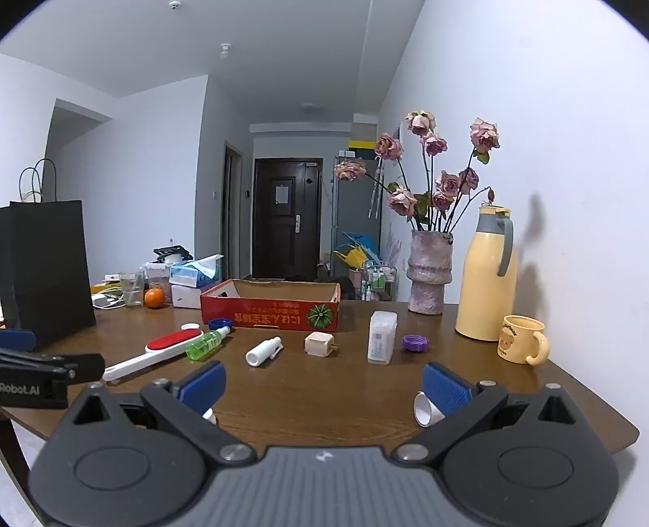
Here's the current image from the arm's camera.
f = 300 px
**Order the point at (338,233) and the point at (348,429) by distance to the camera: which is closest? Answer in a sentence.**
When the point at (338,233) and the point at (348,429) are compared by distance to the camera, the closer is the point at (348,429).

**Range to the point at (255,228)? Answer in a sentence.**
From the lens, the point at (255,228) is about 16.7 feet away.

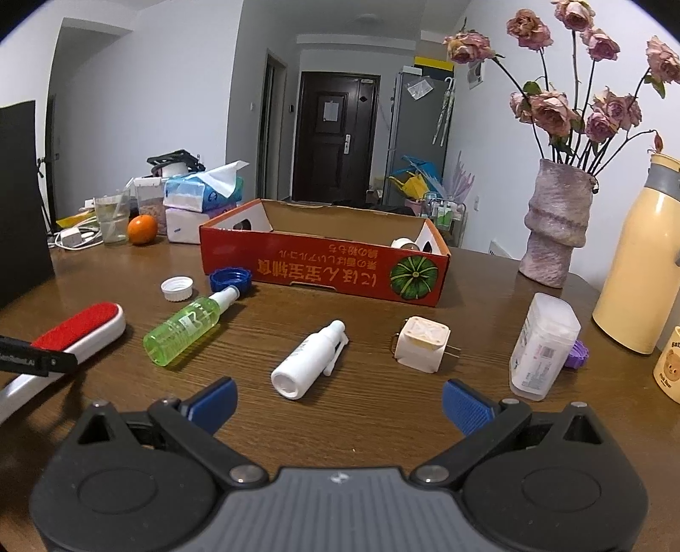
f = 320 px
**Order the point at (136,90) and the point at (216,356) by distance to the camera: which is closest? Answer in a sentence.**
When the point at (136,90) and the point at (216,356) are compared by distance to the camera, the closer is the point at (216,356).

**Range to the point at (379,176)? Answer in a sentence.**
From the lens, the point at (379,176) is about 14.8 feet away.

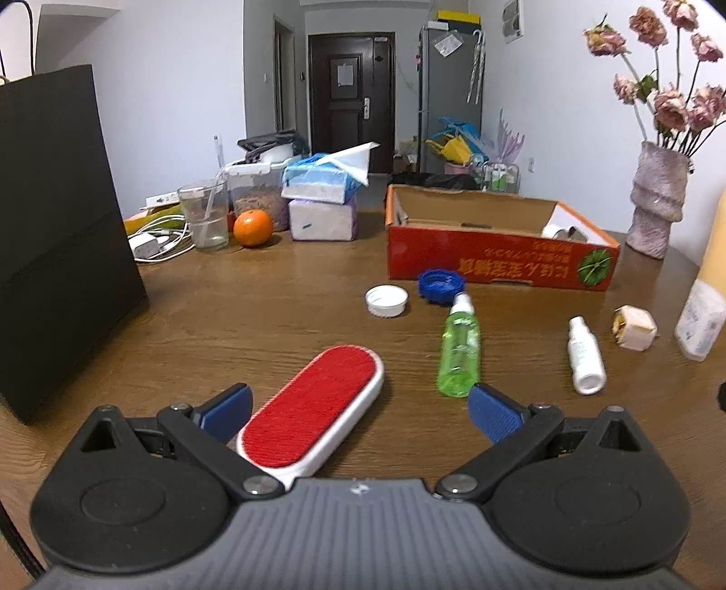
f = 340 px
**Order the point at (346,69) and the point at (517,287) by distance to the camera: which is closest? Answer in a sentence.**
When the point at (346,69) and the point at (517,287) are compared by distance to the camera, the closer is the point at (517,287).

**Range to the point at (296,72)? Answer in a sentence.**
From the lens, the point at (296,72) is about 11.4 feet away.

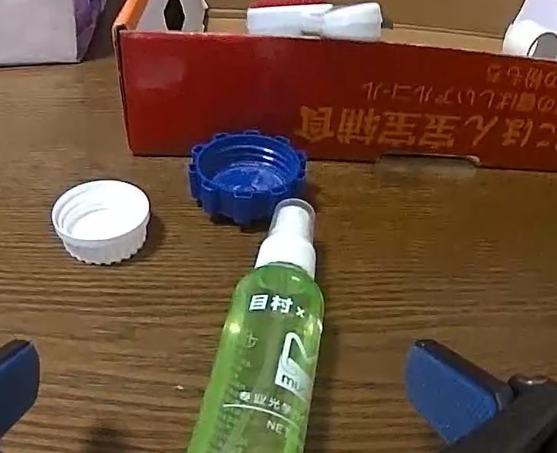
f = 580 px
**Order the point at (234,355) and the point at (156,260) by distance to the camera: which is closest? Answer in a sentence.**
When the point at (234,355) and the point at (156,260) are compared by distance to the camera, the closer is the point at (234,355).

**Range to the point at (383,248)? Answer in a sentence.**
From the lens, the point at (383,248) is about 0.8 feet away.

